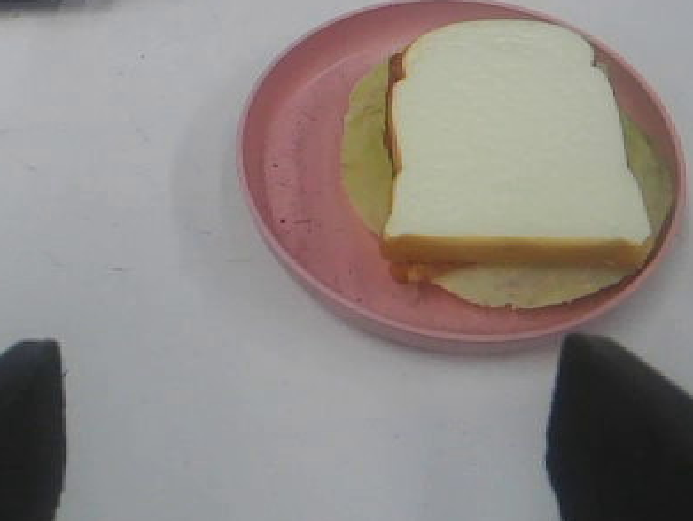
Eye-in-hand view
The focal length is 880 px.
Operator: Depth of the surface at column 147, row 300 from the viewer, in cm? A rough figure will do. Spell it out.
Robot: Forty centimetres
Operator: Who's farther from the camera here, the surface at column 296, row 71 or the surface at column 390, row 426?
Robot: The surface at column 296, row 71
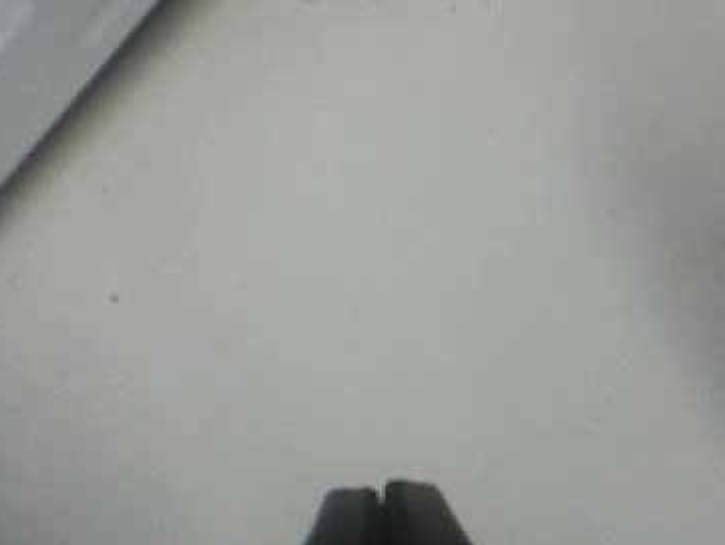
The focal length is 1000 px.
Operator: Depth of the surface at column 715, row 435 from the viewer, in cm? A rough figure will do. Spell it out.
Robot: Eighteen centimetres
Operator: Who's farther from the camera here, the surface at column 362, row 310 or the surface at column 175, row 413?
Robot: The surface at column 175, row 413
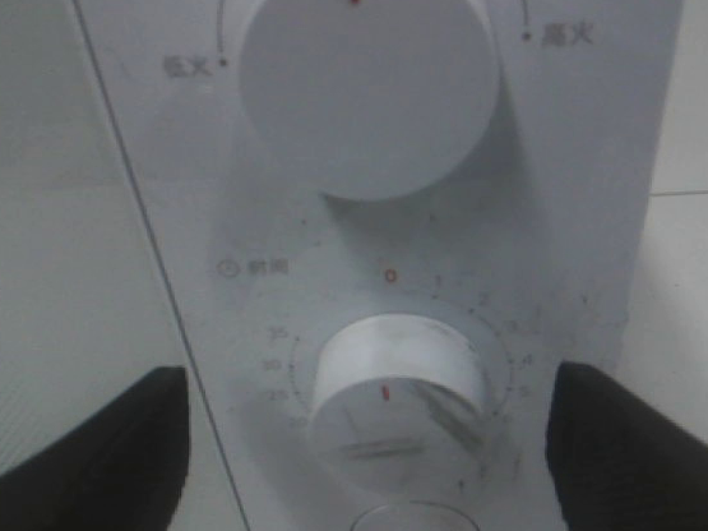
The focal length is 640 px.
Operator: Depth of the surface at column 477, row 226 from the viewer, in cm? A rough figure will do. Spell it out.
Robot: Twelve centimetres
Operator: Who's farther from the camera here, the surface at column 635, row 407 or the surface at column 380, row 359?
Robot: The surface at column 380, row 359
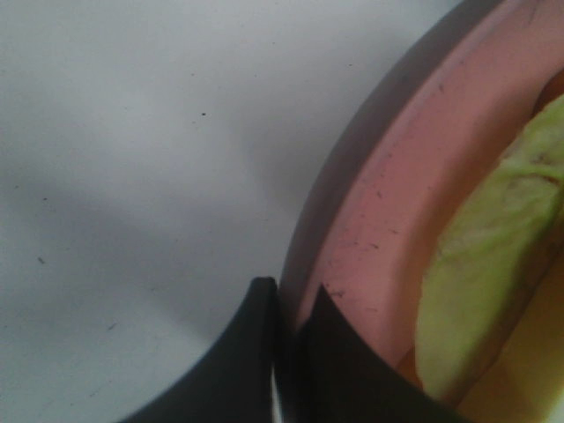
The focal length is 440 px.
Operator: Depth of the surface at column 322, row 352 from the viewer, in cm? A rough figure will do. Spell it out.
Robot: Eight centimetres
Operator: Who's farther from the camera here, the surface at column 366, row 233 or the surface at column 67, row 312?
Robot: The surface at column 67, row 312
